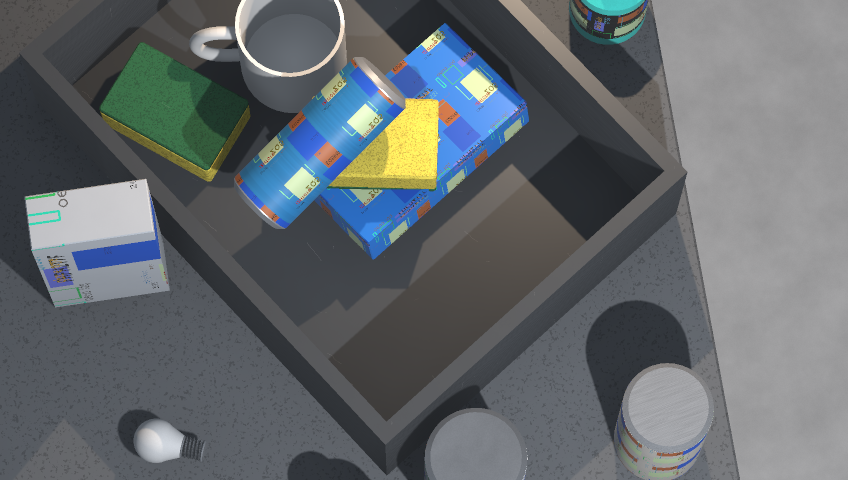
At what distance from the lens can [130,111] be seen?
274.3 centimetres

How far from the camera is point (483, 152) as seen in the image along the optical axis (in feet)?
9.009

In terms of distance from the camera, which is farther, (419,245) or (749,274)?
(749,274)

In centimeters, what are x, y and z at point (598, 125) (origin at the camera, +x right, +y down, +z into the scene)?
(13.1, -8.6, 271.2)

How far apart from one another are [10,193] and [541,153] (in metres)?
0.407

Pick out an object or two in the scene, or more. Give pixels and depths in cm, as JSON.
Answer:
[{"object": "can", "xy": [319, 143], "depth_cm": 263.2}, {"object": "sponge", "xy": [175, 111], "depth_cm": 274.3}]

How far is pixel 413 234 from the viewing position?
2760mm

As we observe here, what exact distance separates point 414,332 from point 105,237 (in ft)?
0.930

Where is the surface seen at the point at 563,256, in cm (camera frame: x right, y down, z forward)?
(10.6, 1.3, 275.6)

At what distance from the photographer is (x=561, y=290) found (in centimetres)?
264.6

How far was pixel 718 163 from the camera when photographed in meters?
3.636

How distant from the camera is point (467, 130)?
273.0 cm

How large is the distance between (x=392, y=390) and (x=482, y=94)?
0.234m

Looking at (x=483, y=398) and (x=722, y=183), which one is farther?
(x=722, y=183)

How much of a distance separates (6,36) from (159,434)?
0.345m

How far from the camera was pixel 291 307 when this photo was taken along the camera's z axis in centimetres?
274.5

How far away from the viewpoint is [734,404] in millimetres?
3575
